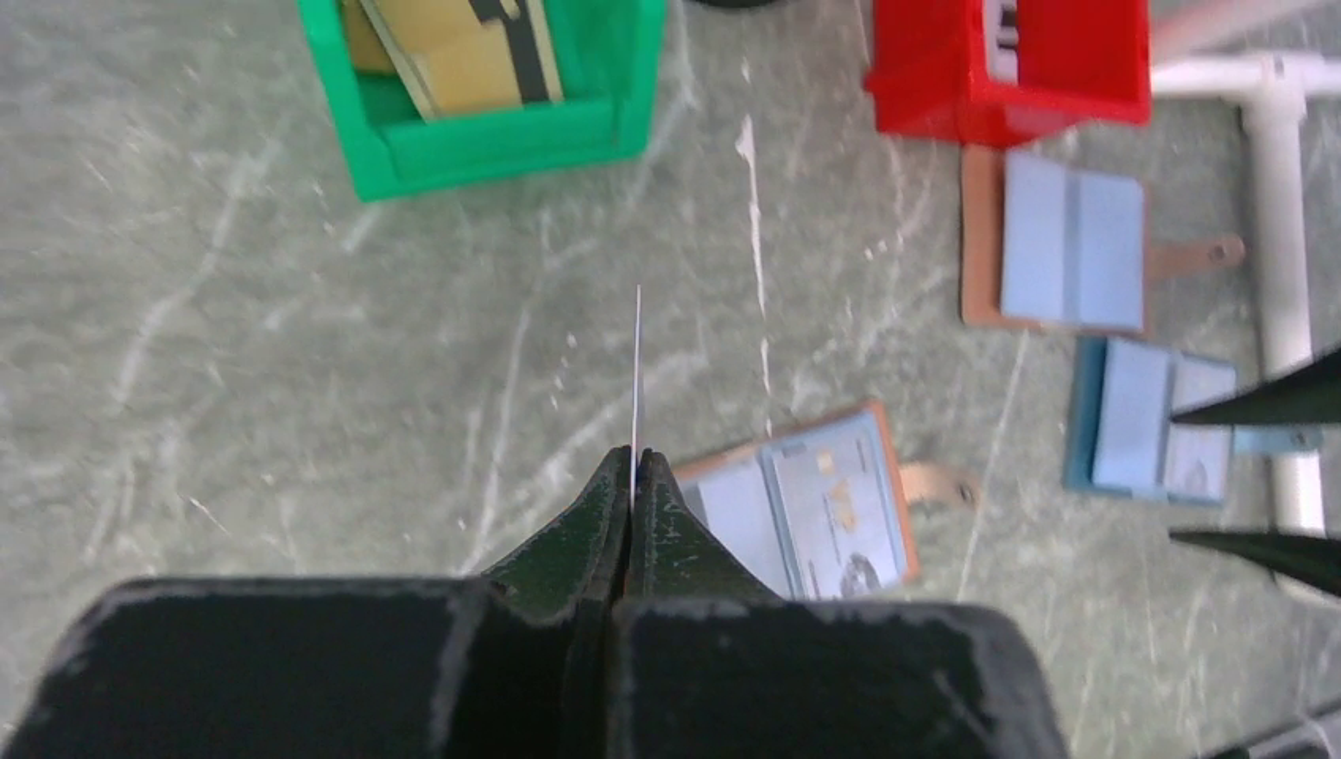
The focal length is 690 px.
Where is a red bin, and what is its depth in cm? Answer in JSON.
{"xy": [1082, 51], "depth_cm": 36.7}
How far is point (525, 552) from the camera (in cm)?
9.0
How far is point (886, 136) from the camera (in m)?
0.38
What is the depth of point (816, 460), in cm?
35.0
